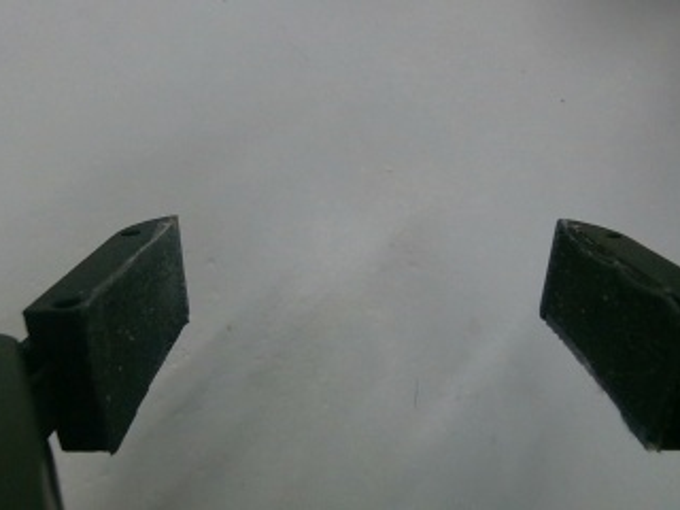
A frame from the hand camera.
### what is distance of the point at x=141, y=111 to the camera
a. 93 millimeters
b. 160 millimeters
b.

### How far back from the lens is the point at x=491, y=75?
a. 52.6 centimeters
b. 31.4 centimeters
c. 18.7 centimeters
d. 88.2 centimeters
c.

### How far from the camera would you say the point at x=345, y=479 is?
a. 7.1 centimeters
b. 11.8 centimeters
b.

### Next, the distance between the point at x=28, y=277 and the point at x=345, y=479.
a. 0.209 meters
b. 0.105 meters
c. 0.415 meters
b.

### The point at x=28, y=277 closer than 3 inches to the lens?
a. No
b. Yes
a.

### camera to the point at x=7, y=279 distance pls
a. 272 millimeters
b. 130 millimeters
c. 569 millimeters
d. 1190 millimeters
b.

